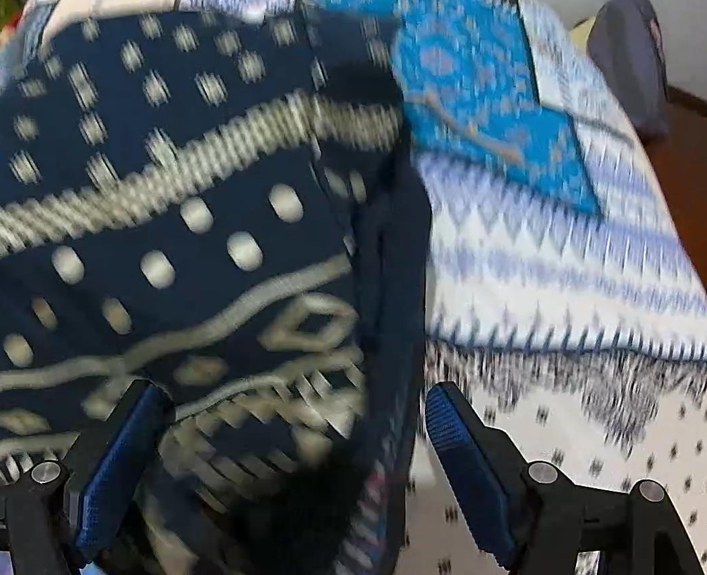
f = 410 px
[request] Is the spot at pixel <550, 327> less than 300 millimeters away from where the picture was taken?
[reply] Yep
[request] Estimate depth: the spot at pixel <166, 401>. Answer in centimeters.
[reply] 11 centimeters
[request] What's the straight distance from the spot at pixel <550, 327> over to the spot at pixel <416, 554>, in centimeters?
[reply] 12 centimeters
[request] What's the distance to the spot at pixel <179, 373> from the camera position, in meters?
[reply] 0.12 meters
